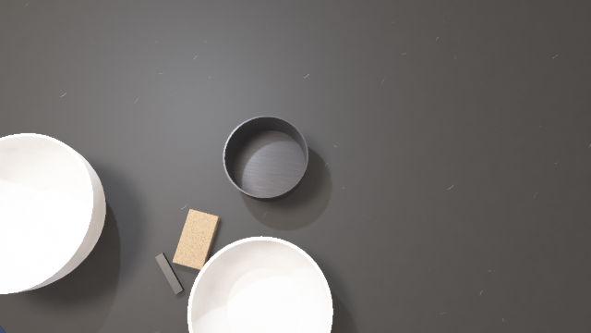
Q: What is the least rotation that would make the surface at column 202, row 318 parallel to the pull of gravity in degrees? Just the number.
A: 31
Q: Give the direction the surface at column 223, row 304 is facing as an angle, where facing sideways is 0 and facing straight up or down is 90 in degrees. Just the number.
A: 52
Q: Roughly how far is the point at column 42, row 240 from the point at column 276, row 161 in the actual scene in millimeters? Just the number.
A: 380
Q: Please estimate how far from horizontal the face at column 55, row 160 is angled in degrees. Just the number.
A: 56
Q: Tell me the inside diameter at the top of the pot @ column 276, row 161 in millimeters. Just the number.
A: 120
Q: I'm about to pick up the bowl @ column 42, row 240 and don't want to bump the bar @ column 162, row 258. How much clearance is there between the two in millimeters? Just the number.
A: 83
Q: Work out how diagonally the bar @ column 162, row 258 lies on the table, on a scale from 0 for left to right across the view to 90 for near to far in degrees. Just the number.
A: 57
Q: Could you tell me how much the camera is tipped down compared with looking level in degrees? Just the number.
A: 75
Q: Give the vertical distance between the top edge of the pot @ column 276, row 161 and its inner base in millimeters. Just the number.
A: 51
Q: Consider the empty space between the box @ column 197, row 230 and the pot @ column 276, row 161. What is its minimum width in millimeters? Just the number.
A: 51
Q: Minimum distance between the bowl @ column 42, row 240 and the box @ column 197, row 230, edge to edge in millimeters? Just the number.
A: 107
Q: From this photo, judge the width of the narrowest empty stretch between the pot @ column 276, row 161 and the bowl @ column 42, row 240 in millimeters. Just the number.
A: 172
